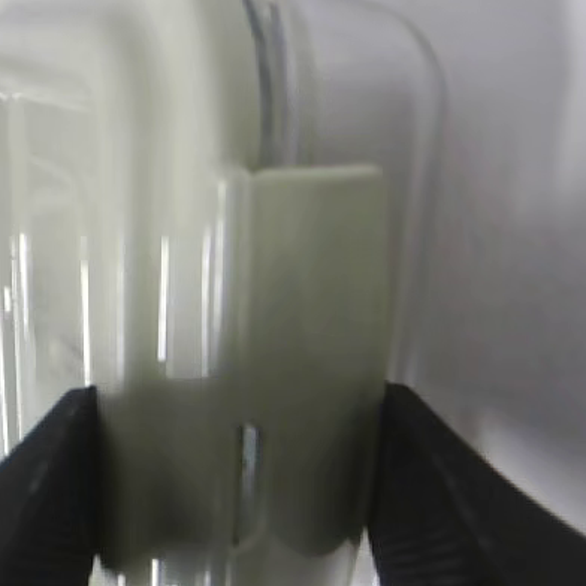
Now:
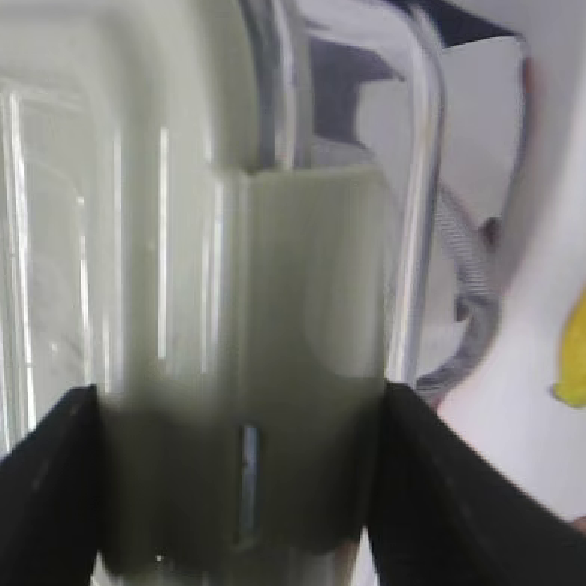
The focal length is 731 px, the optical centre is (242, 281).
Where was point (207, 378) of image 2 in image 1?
moved
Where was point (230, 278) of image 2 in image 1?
moved
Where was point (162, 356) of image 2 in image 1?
moved
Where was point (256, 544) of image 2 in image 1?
moved
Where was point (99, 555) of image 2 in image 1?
on the gripper
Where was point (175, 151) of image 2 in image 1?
moved
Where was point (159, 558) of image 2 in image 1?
moved
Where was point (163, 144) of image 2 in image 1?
moved
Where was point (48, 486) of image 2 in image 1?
on the gripper
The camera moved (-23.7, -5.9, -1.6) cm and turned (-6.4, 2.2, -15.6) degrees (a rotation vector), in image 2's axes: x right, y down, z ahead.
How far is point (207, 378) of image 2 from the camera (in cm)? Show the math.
Same point in image 1: it moved, so can't triangulate
Estimated depth ≈ 8.8 cm
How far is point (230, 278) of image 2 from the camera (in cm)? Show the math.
Same point in image 1: it moved, so can't triangulate
Estimated depth ≈ 8.4 cm
